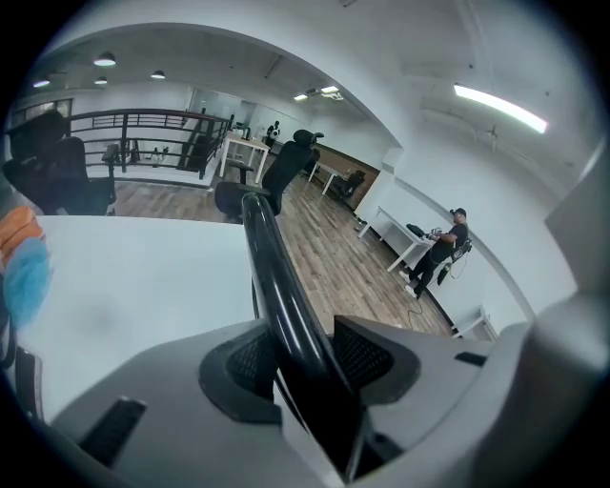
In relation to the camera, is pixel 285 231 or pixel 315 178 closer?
pixel 285 231

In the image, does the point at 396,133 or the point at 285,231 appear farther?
the point at 396,133

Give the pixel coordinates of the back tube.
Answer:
(271, 267)

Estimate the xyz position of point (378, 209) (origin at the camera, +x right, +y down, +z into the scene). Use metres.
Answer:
(1.379, -0.720, 2.602)

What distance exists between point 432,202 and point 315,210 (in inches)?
103.88

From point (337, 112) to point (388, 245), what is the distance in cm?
550.0

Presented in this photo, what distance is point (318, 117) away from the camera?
5.357 m

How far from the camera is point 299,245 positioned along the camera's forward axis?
1825 millimetres

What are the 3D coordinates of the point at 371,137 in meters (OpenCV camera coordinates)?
(1.923, -3.308, 3.580)

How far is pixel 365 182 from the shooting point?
3.865 metres

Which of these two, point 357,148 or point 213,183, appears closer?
point 213,183

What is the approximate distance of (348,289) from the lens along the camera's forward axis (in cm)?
160.4

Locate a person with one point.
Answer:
(444,253)

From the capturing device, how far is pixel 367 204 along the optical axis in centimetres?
372.1

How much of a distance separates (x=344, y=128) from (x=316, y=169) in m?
1.884

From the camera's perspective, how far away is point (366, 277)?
6.422 ft

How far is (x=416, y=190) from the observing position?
2793 mm

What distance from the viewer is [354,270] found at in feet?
6.425

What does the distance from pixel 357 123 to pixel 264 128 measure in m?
4.285
